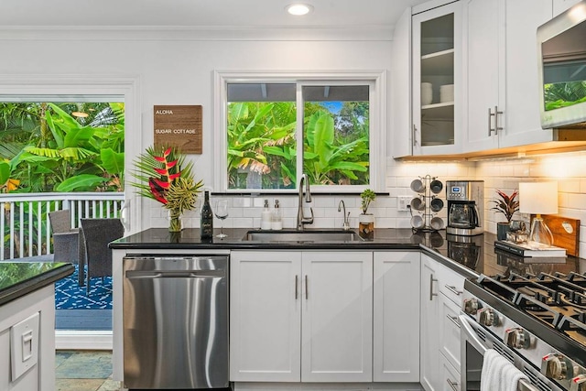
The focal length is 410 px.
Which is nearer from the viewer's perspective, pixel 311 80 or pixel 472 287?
pixel 472 287

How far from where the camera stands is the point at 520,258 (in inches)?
77.8

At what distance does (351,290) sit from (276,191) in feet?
3.26

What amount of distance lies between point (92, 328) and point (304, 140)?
2.34 meters

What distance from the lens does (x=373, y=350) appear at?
8.10 feet

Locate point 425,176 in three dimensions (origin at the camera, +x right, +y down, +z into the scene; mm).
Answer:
(976, -142, 3061)

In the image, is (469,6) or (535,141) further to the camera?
(469,6)

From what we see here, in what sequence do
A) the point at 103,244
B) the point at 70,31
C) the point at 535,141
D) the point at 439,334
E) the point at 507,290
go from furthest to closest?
the point at 103,244
the point at 70,31
the point at 439,334
the point at 535,141
the point at 507,290

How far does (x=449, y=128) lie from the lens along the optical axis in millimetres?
2557

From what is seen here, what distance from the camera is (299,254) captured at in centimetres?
244

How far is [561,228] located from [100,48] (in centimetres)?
321

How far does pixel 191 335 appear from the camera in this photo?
7.88ft

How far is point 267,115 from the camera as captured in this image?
128 inches

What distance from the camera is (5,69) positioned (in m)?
3.06

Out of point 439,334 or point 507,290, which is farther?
point 439,334

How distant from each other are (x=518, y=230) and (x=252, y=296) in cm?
151

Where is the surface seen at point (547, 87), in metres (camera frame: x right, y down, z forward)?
(0.93, -0.40, 1.52)

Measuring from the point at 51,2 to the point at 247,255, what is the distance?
2.04m

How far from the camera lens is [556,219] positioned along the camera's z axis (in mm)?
2129

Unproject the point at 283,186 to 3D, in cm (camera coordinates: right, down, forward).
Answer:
(-7, -7, 321)

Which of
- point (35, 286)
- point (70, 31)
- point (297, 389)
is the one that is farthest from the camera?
point (70, 31)

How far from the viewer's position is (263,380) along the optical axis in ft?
8.12

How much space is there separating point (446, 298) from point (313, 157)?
1534 millimetres
